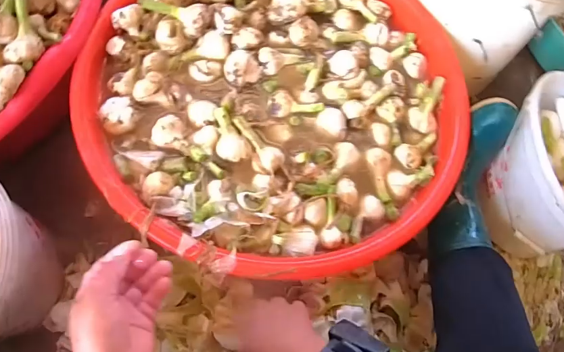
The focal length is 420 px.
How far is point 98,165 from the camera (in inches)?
19.79

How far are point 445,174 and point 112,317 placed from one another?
46.9 cm

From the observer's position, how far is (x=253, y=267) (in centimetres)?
47.6

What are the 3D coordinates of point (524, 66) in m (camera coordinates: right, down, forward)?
(0.617, -0.279, 0.892)

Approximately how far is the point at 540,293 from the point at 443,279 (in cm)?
37.6

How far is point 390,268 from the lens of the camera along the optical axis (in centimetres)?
59.2

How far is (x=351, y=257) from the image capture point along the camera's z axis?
49.6 cm

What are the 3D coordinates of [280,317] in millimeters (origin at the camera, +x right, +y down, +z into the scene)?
(1, 150, 431)

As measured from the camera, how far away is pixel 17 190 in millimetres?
657

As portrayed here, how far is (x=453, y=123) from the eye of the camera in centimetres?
60.6

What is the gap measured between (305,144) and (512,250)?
0.455 m

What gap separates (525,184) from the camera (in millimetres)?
559

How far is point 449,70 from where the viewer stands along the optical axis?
24.71 inches

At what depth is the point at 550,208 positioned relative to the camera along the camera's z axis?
0.510 meters

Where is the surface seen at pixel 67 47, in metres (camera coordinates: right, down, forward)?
(-0.307, -0.198, 0.539)
